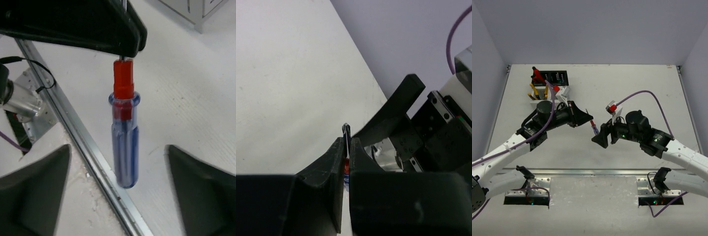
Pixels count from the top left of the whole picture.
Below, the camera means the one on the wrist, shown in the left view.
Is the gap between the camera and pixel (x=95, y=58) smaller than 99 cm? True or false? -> True
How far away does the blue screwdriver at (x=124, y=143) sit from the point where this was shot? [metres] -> 0.134 m
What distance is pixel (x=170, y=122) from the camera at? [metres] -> 0.349 m
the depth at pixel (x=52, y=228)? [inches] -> 4.3 in
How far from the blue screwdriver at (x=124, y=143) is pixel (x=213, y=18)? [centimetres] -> 36.9 cm
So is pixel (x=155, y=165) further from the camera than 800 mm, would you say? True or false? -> False
